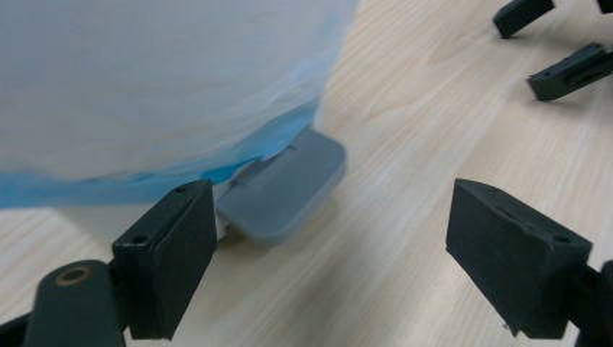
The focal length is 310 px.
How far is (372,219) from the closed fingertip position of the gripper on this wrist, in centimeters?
6.9

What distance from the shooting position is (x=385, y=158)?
7.88 inches

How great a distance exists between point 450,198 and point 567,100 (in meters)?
0.131

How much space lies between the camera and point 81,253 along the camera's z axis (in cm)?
17.1

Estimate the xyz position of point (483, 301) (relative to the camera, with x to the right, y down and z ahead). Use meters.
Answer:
(0.082, 0.059, 0.144)

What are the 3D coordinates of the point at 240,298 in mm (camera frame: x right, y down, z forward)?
(-32, 61, 152)

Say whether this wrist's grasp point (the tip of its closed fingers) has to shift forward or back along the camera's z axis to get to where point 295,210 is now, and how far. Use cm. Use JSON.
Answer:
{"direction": "forward", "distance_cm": 3.8}

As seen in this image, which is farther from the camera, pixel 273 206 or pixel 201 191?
pixel 273 206

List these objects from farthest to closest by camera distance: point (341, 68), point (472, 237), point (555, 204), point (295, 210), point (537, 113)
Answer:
point (341, 68), point (537, 113), point (555, 204), point (295, 210), point (472, 237)

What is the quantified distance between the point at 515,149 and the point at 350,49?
0.509ft

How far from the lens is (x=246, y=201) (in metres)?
0.155

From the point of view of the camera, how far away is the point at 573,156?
0.627ft

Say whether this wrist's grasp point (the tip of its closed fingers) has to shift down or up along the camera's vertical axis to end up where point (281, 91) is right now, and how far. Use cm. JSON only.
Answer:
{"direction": "up", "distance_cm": 3.7}

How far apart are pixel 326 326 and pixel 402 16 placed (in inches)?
11.53

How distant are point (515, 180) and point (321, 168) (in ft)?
0.383

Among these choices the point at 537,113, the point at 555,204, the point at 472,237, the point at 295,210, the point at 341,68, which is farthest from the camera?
the point at 341,68

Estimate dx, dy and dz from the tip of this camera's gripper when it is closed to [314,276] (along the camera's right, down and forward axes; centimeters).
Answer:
(-0.6, 4.4, 4.3)

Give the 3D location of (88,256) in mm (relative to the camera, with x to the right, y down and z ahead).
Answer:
(-119, 45, 170)

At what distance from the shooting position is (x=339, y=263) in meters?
0.160

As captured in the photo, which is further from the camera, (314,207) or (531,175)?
(531,175)

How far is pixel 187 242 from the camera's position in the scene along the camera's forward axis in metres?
0.076

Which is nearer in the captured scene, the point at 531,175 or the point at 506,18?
the point at 531,175

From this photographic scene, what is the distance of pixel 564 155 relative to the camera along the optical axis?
0.630 ft

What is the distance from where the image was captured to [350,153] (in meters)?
0.204

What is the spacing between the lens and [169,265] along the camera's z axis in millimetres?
68

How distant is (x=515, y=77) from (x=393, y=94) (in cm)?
9.7

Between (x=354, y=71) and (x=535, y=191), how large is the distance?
6.06 inches
